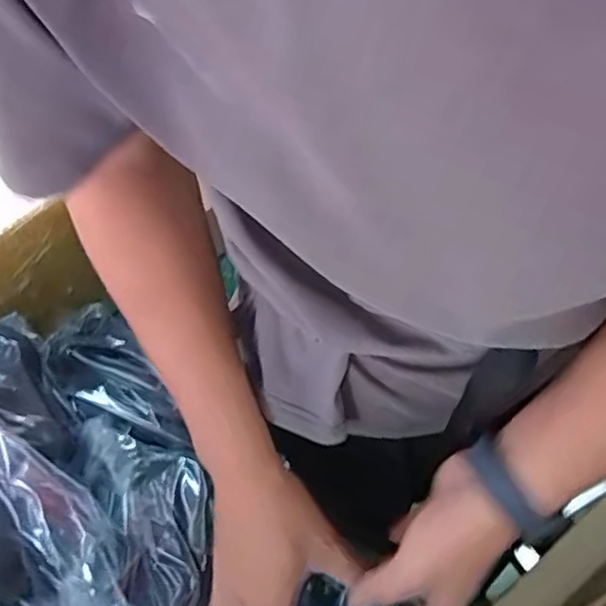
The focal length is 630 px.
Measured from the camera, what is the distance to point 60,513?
1.734 ft

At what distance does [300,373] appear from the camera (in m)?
0.467

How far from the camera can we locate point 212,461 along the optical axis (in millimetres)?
475

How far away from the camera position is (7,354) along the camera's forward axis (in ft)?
1.886

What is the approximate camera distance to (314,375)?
1.516 feet

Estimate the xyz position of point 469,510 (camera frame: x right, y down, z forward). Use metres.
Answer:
(0.105, 0.129, 0.427)

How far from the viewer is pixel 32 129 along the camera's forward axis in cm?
26.8

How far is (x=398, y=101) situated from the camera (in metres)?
0.236

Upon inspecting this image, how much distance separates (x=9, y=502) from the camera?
1.624ft

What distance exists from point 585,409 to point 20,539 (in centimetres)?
40.8

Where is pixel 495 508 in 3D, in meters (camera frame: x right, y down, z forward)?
(0.119, 0.126, 0.422)

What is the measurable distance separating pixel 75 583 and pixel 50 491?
3.00 inches

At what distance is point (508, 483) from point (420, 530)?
0.217ft

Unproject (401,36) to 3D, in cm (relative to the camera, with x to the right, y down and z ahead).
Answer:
(3.3, -9.3, 21.1)

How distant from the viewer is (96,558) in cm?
51.1

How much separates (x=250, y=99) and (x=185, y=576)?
1.451 ft

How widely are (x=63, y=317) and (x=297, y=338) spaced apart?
37.1 cm

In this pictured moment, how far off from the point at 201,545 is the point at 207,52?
457 mm
